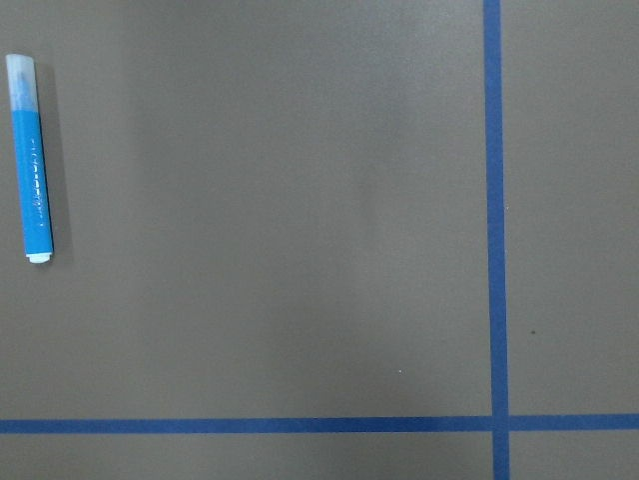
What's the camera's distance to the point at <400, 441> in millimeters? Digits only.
296
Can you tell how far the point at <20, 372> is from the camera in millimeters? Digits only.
317
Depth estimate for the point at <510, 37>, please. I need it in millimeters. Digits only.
277
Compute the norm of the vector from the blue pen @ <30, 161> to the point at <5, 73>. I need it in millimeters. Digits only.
66
